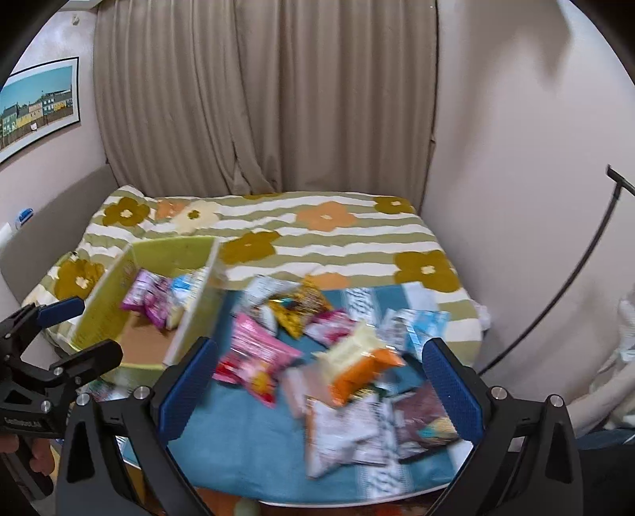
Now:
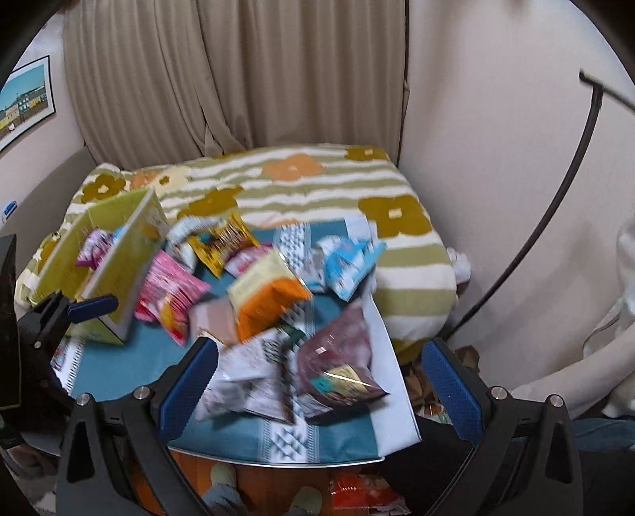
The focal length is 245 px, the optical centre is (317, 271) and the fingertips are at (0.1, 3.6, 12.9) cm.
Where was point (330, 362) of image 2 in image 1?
[430, 416]
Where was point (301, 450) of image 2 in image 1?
[397, 485]
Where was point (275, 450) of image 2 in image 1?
[373, 488]
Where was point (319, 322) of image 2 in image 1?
[399, 381]
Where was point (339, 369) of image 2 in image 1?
[438, 420]
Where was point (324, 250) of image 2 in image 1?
[405, 322]
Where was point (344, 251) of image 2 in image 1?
[420, 322]
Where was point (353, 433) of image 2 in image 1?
[434, 465]
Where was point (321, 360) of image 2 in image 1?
[425, 415]
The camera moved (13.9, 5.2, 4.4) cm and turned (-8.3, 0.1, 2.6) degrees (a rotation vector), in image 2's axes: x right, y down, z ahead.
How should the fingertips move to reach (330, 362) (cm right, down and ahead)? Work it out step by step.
Same point in image 1: (430, 416)
Lens distortion: too large to triangulate
Depth ≈ 22.4 cm
Right of the camera ≈ 1.3 cm
Down from the camera ≈ 8.8 cm
Offset = (right, down, depth) − fingertips = (1.3, 8.8, 22.4) − (0.1, 3.6, 12.9) = (1.2, 5.2, 9.5) cm
Would closing now pinch that exact spot? no
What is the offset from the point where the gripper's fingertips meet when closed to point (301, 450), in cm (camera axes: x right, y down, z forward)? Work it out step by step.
Same point in image 1: (397, 485)
Lens distortion: too large to triangulate
Depth ≈ 22.2 cm
Right of the camera ≈ -1.8 cm
Down from the camera ≈ 20.4 cm
Offset = (right, down, depth) − fingertips = (-1.8, 20.4, 22.2) − (0.1, 3.6, 12.9) = (-1.9, 16.8, 9.3) cm
Would closing now pinch that exact spot? no
